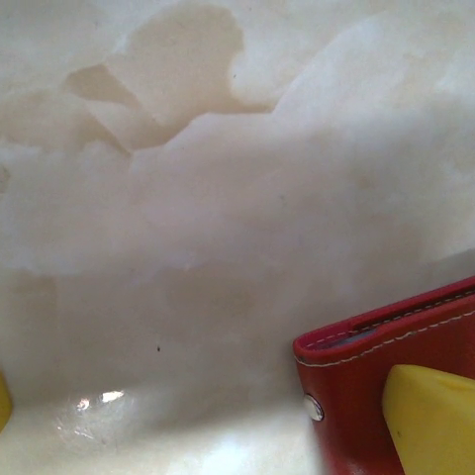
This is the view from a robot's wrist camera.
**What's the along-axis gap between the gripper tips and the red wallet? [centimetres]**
0.6 cm

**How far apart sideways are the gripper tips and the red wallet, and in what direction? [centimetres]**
Right 6.4 cm

